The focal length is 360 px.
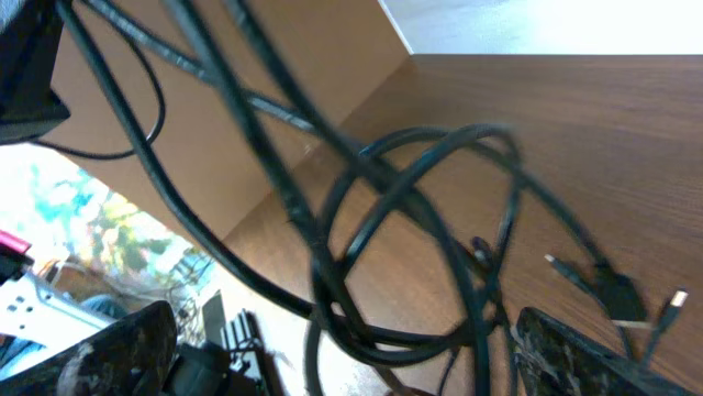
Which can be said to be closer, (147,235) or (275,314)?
(275,314)

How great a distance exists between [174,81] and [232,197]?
318 mm

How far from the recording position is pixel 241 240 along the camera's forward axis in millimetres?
923

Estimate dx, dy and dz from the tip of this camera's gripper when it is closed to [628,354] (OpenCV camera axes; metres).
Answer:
(0.249, 0.106, 0.219)

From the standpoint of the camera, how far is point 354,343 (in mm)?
121

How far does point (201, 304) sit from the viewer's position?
259.0 centimetres

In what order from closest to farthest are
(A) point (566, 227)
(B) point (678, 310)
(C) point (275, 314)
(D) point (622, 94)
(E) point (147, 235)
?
(B) point (678, 310)
(A) point (566, 227)
(D) point (622, 94)
(C) point (275, 314)
(E) point (147, 235)

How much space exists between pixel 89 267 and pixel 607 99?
2.876m

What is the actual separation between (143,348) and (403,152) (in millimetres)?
694

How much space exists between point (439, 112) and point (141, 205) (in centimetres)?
74.4

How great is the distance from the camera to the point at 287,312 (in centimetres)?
62.9

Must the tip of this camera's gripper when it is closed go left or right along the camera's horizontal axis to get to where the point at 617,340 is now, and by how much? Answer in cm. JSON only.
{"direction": "right", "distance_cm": 24.9}

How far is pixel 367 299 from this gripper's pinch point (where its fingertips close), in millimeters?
461

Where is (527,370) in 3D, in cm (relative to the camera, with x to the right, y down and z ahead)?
(4.5, 4.4, 8.9)

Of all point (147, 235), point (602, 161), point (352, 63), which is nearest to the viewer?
point (602, 161)

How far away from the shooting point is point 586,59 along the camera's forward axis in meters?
0.591

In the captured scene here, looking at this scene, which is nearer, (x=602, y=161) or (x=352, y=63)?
(x=602, y=161)

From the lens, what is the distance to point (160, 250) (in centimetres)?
256.0

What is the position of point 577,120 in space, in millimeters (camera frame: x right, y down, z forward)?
(336, -111, 520)

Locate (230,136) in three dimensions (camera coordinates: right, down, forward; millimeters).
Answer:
(-303, -152, 911)

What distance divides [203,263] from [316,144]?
81.42 inches

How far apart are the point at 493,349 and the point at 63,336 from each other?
47.0cm

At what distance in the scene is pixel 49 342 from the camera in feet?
1.247

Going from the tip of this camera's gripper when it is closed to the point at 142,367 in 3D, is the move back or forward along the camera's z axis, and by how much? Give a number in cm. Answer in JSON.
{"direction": "back", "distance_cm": 1.7}

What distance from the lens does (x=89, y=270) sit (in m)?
2.355

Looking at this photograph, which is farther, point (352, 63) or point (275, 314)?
point (352, 63)

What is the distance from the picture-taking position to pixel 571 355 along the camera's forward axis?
7.1cm
